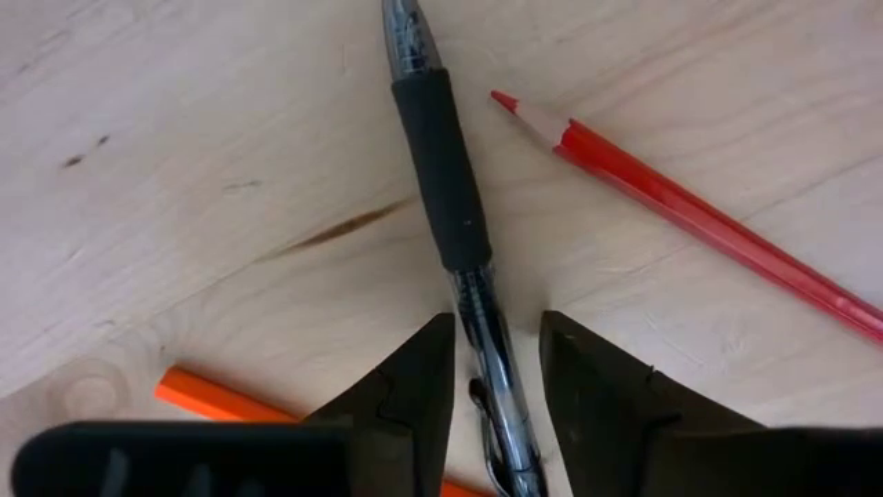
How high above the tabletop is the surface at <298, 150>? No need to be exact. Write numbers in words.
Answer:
zero inches
